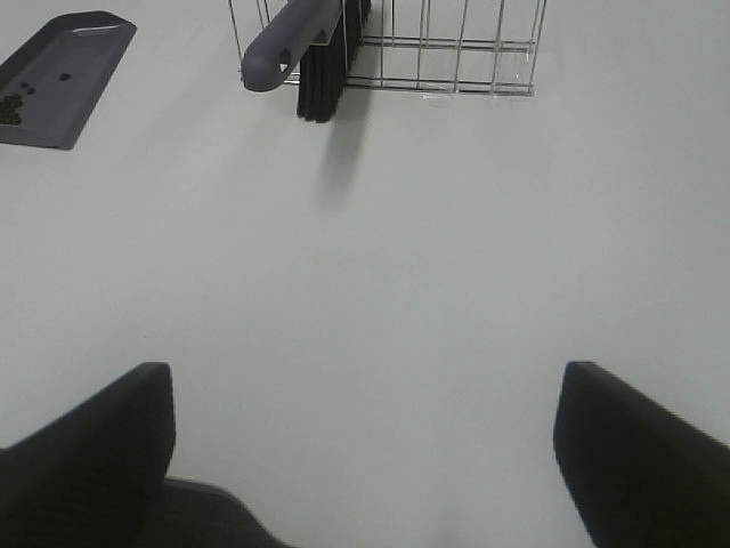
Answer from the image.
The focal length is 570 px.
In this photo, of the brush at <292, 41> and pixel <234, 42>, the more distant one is pixel <234, 42>.
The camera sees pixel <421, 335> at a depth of 40.4 cm.
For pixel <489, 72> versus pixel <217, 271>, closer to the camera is pixel <217, 271>.
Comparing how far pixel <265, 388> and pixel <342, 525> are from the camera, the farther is pixel <265, 388>.
